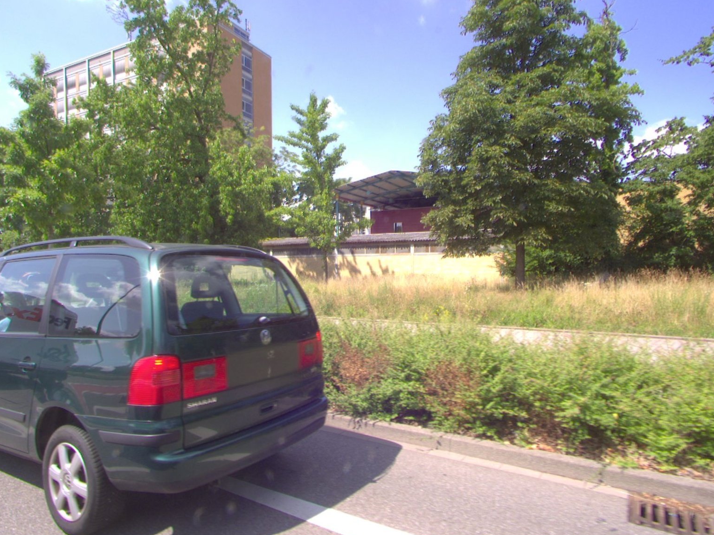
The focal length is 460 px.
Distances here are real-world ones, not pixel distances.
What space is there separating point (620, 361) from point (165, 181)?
21249 millimetres

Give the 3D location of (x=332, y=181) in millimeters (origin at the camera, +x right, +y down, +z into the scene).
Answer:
(-986, -3280, 18145)

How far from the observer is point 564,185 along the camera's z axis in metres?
13.9

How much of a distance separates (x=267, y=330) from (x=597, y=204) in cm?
1394

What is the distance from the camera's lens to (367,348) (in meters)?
5.34

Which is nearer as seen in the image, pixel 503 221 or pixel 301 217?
pixel 503 221

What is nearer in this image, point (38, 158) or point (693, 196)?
point (38, 158)

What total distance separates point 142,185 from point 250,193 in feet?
28.2

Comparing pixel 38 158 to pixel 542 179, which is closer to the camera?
pixel 38 158

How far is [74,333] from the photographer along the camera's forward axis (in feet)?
9.32

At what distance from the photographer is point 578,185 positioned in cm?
1350

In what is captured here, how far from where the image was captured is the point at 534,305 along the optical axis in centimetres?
1057

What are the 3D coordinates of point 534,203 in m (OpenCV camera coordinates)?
(5.48, -1.90, 14.28)

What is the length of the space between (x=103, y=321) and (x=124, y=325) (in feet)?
0.58

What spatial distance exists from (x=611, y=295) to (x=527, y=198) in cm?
360

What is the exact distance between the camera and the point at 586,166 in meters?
15.0

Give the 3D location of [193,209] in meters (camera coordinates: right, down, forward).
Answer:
(-7.56, -2.58, 21.12)

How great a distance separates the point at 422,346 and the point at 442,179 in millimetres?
11554

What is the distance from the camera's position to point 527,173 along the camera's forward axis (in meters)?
13.8

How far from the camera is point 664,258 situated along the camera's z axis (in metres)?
22.2

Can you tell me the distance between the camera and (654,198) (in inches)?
770

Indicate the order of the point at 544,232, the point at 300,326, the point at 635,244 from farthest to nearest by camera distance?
the point at 635,244 > the point at 544,232 > the point at 300,326

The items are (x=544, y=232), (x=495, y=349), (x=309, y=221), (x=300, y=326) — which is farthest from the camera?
(x=309, y=221)
